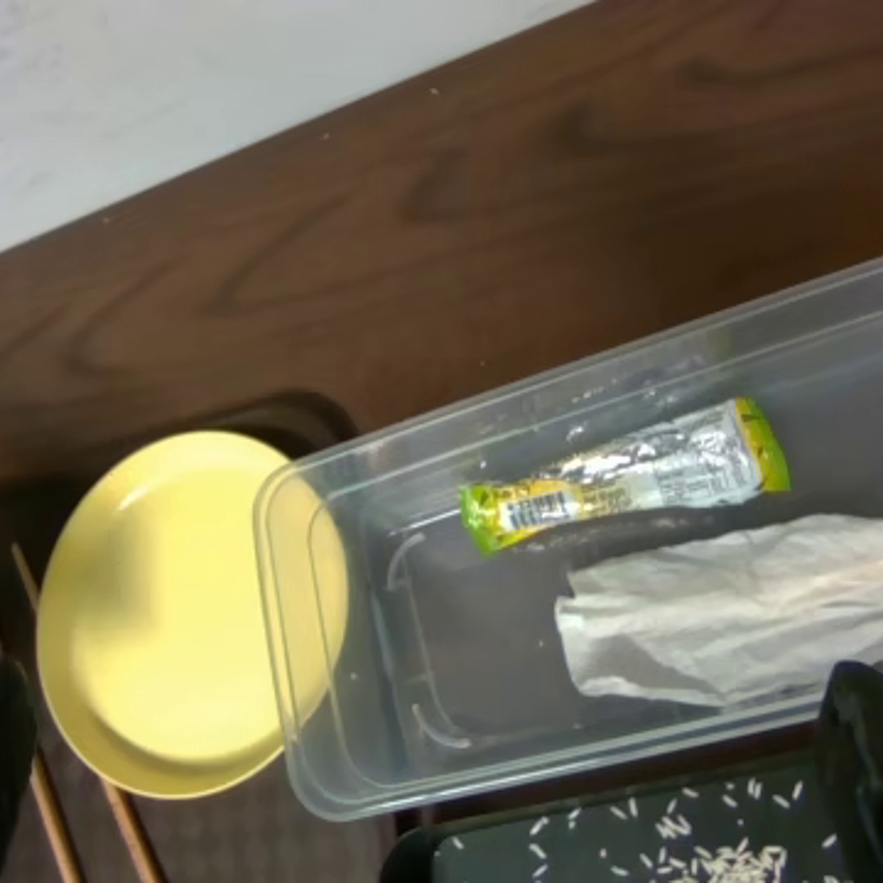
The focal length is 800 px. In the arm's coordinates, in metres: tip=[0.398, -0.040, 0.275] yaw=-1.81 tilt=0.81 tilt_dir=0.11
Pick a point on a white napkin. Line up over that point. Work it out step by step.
White napkin: pixel (719, 621)
Where the gripper would land: (634, 713)
Gap right in the image ≈ 0.039 m
Gap up in the image ≈ 0.036 m
Image right, in the arm's axes = (cos(yaw), sin(yaw)) = (cos(-1.81), sin(-1.81)) = (-0.237, -0.972)
Image up, in the arm's axes = (-sin(yaw), cos(yaw)) = (0.972, -0.237)
Move = gap right × image right + gap up × image up = 0.039 × (-0.237, -0.972) + 0.036 × (0.972, -0.237) = (0.026, -0.046) m
Goal = tip + move = (0.398, -0.040) + (0.026, -0.046) = (0.424, -0.086) m
Distance to move = √(0.026² + (-0.046)²) = 0.053 m
Lined up before moving (within 0.02 m)? 0.053 ≥ 0.02, so no
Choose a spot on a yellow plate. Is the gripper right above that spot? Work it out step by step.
Yellow plate: pixel (153, 646)
Where the gripper would land: (634, 713)
Gap right in the image ≈ -0.252 m
Gap up in the image ≈ 0.031 m
Image right, in the arm's axes = (cos(yaw), sin(yaw)) = (cos(-1.81), sin(-1.81)) = (-0.237, -0.972)
Image up, in the arm's axes = (-sin(yaw), cos(yaw)) = (0.972, -0.237)
Move = gap right × image right + gap up × image up = -0.252 × (-0.237, -0.972) + 0.031 × (0.972, -0.237) = (0.090, 0.238) m
Goal = tip + move = (0.398, -0.040) + (0.090, 0.238) = (0.488, 0.198) m
Distance to move = √(0.090² + 0.238²) = 0.254 m
Lined up (within 0.02 m)? 0.254 ≥ 0.02, so no
